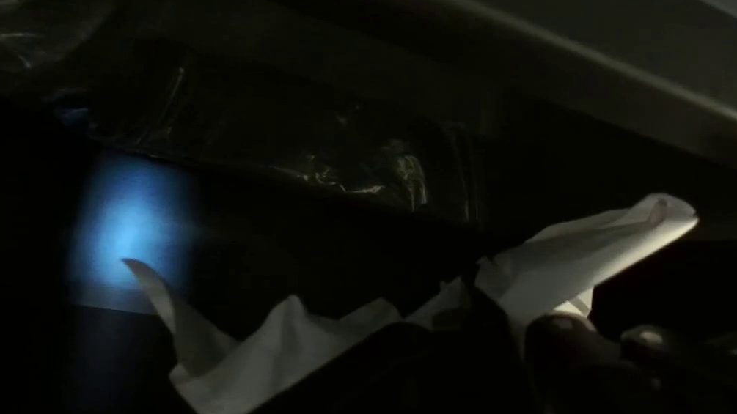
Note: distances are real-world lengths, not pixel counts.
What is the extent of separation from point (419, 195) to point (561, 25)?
42.1cm

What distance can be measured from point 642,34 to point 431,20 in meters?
0.037

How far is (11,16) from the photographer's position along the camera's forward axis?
0.631 feet

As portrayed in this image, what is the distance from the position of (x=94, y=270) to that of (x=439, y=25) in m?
0.500

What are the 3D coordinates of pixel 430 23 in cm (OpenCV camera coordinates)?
(1.0, -2.8, 8.3)

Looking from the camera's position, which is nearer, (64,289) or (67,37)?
(67,37)

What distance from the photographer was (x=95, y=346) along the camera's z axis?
49.2 centimetres

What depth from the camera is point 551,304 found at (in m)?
0.135

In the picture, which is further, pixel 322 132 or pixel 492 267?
pixel 322 132

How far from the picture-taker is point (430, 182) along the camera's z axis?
50.4 cm

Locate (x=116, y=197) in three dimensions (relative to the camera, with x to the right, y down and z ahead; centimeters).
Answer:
(-22.7, -0.8, 49.9)

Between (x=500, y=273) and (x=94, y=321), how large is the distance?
1.486 ft

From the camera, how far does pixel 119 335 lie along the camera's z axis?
0.500m

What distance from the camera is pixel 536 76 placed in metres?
0.092

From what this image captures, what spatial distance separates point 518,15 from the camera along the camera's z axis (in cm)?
8.2

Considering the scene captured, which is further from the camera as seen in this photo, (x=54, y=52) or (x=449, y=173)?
(x=449, y=173)

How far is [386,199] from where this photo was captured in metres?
0.497
